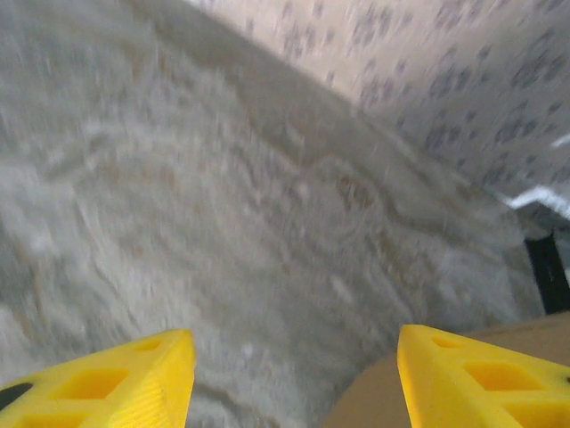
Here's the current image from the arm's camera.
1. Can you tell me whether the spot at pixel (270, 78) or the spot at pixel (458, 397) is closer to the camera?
The spot at pixel (458, 397), it seems.
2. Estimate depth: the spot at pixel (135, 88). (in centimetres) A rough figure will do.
Somewhere near 33 cm.
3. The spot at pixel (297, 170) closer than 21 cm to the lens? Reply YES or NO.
NO
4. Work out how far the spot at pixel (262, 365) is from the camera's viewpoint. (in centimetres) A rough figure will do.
29 cm or so.
